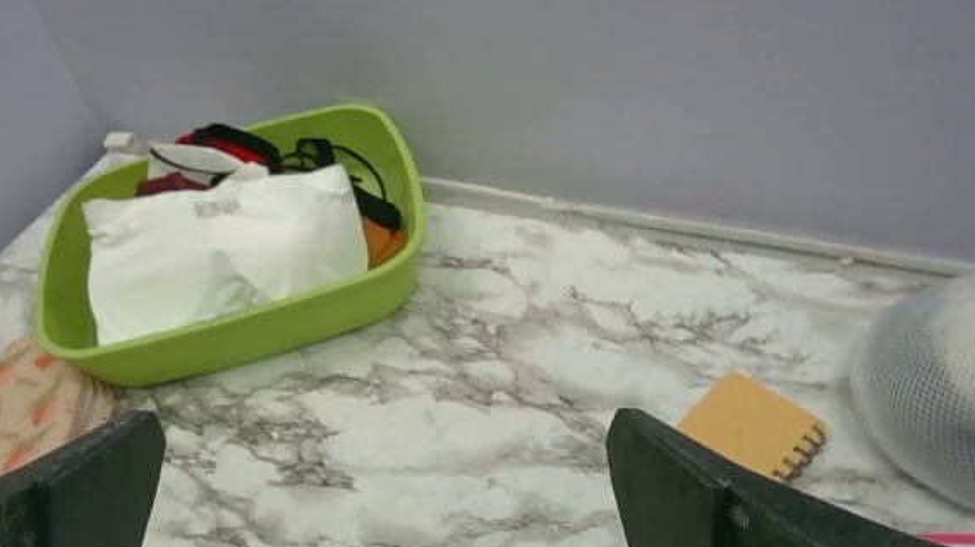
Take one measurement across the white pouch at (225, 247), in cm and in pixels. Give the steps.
Actual span ≈ 25.2 cm
Endpoints: (88, 274), (359, 222)
Span in pixels = √((359 - 88)² + (274 - 222)²) = 276 px
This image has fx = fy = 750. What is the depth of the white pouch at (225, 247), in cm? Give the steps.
Distance = focal length · actual span / span in pixels = 750 · 25.2 / 276 = 68.5 cm
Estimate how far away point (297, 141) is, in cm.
79.3
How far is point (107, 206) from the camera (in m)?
0.693
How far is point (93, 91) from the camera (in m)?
0.956
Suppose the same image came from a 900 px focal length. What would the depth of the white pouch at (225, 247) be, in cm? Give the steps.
Distance = focal length · actual span / span in pixels = 900 · 25.2 / 276 = 82.2 cm
